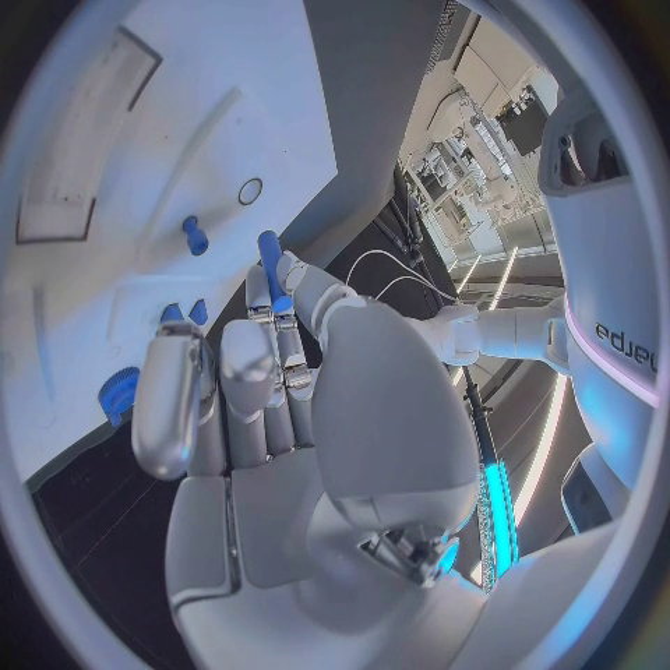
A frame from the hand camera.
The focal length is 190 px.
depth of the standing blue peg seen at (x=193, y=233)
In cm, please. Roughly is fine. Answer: 10 cm.
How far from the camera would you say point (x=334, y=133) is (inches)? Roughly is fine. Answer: 6 in.
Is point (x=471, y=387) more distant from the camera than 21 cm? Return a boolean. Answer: True
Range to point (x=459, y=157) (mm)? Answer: 2116 mm.
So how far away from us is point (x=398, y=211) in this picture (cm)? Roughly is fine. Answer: 61 cm.
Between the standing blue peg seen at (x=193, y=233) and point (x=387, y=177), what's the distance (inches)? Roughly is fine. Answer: 16 in.
